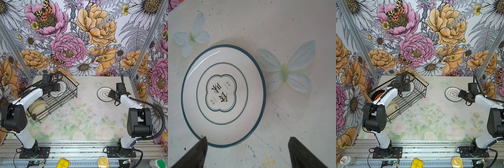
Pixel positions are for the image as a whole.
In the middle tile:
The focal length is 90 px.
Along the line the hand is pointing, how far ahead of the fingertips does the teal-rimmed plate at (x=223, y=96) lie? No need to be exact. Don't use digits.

eleven centimetres

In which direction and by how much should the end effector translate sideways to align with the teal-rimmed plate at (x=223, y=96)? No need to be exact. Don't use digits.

left: five centimetres

